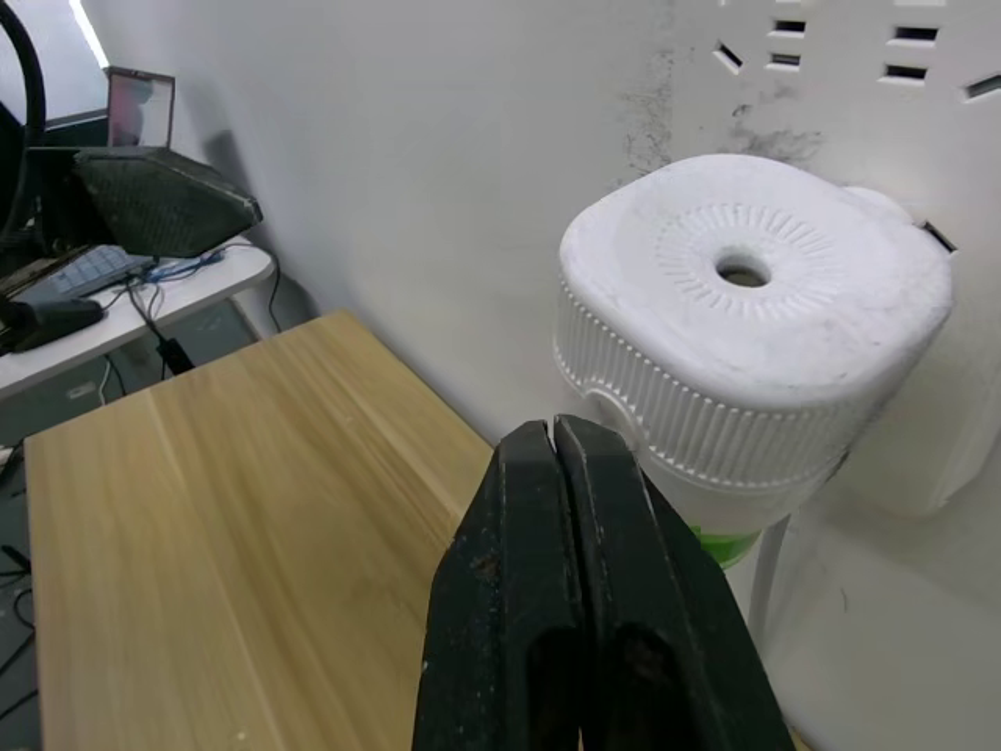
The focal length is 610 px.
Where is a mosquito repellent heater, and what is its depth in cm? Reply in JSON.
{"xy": [751, 313], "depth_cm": 9.2}
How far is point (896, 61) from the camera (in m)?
0.12
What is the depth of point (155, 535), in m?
0.41
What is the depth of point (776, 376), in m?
0.08
